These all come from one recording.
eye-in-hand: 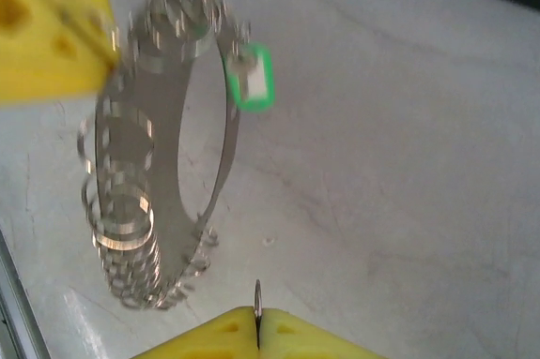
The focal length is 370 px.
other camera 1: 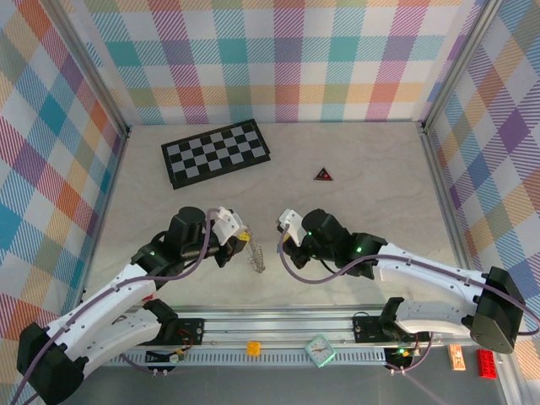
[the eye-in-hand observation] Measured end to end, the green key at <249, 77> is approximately 25mm.
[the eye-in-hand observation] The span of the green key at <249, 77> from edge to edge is 17mm.
